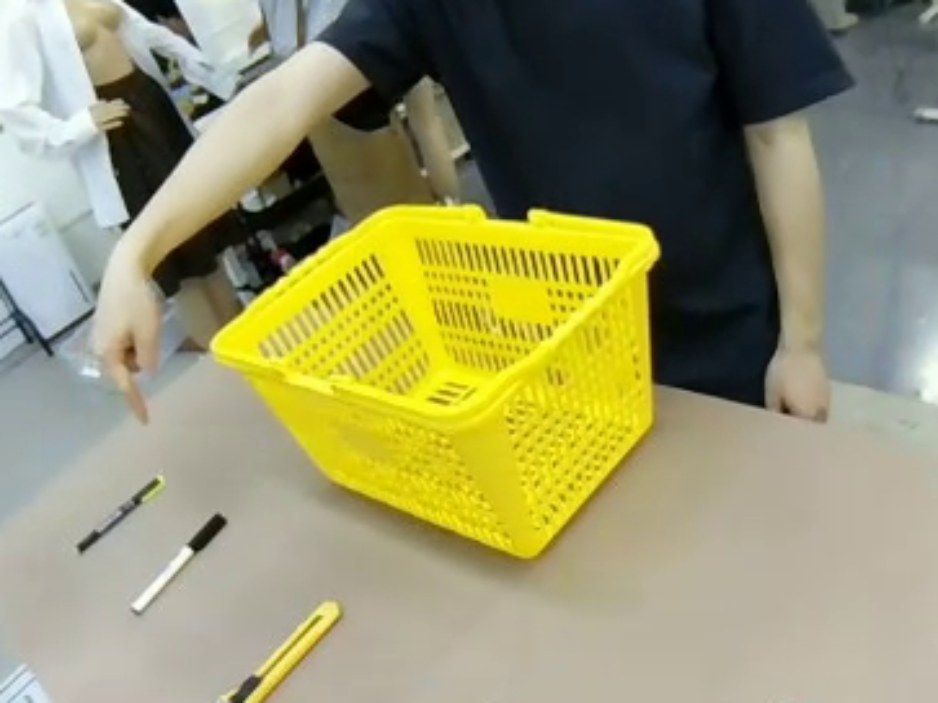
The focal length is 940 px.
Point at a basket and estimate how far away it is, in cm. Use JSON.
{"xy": [453, 360], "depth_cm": 99.7}
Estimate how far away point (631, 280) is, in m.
0.709
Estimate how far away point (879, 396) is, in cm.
211.1
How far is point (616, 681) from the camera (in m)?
0.648
